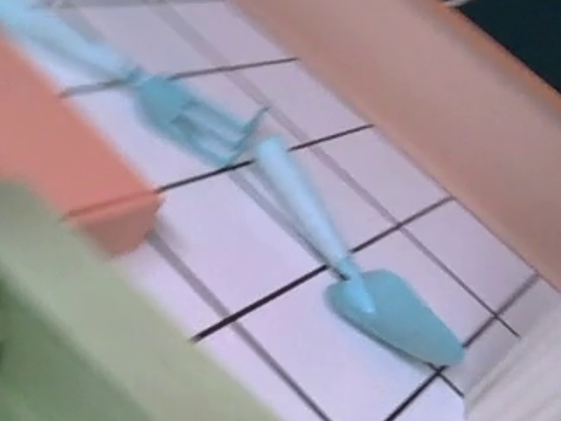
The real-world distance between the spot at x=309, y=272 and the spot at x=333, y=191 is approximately 4 inches.
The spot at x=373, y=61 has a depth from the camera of 26 inches.
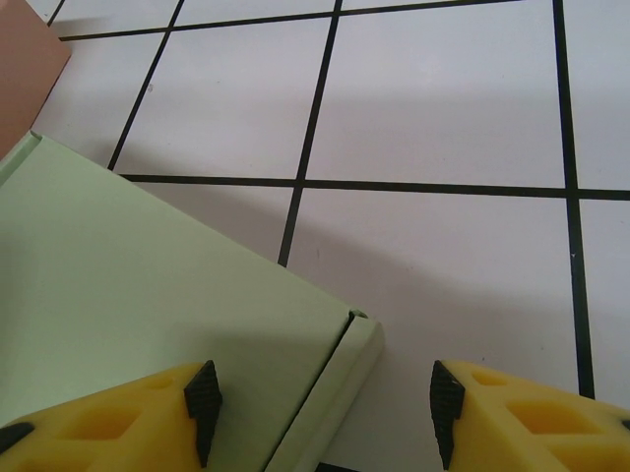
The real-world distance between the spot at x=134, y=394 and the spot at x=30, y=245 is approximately 3 inches.
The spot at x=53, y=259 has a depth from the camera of 5 inches.
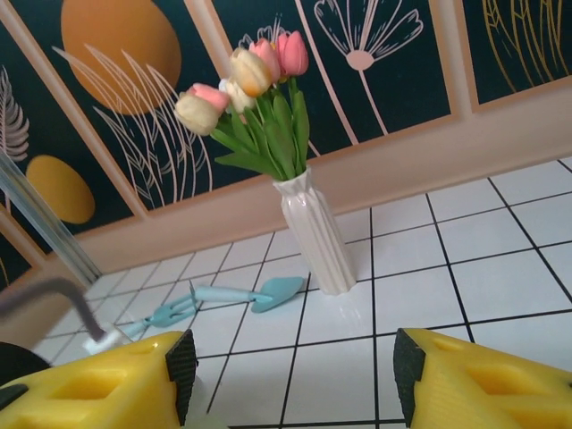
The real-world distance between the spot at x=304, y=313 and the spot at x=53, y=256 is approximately 29 inches.
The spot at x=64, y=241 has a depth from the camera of 35 inches.
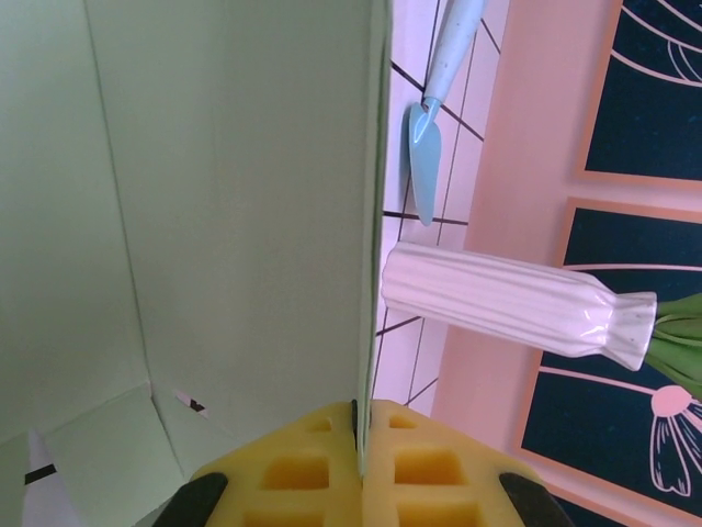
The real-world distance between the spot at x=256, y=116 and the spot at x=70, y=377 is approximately 4 inches.
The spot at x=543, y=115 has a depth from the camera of 20 inches.
